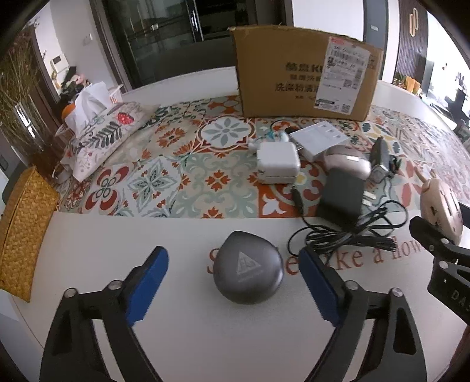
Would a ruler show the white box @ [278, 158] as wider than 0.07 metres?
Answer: No
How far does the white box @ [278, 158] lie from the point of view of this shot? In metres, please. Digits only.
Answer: 0.177
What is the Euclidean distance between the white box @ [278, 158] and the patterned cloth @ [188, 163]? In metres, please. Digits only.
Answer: 0.120
